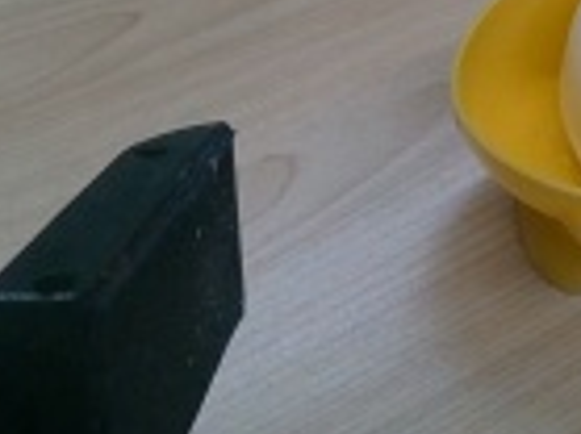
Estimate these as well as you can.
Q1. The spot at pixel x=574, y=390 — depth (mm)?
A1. It's about 206 mm away.

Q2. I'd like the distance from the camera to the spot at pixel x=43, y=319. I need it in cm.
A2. 7.1 cm.

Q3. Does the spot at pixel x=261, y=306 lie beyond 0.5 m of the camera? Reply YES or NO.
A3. NO

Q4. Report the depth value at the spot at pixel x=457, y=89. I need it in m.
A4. 0.180 m from the camera.

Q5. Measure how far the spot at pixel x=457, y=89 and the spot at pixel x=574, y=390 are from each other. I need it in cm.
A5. The distance is about 7.8 cm.

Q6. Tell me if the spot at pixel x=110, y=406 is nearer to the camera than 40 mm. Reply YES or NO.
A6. NO

